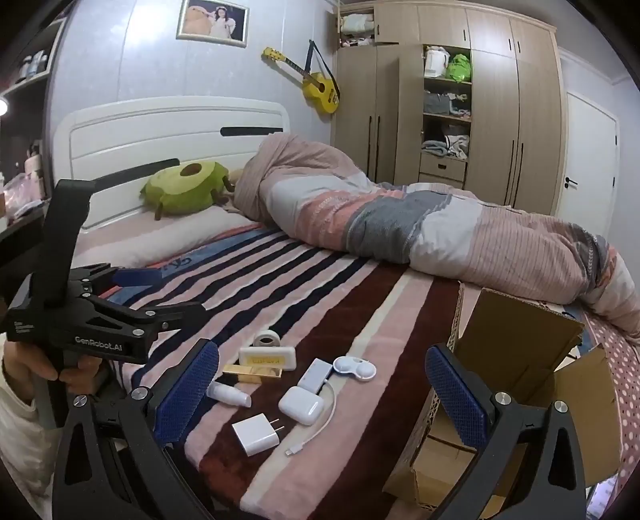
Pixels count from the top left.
i need the depth for pixel column 311, row 395
Measure in mm.
287
i need the depth for pixel column 319, row 127
Measure in mm.
1981
i need the depth for pixel column 455, row 417
Measure in mm.
73
i need the depth for pixel column 463, row 455
Measure in mm.
198
i need the depth for pixel column 343, row 224
Measure in mm.
657
i need the depth for pixel column 378, row 153
Measure in mm.
1995
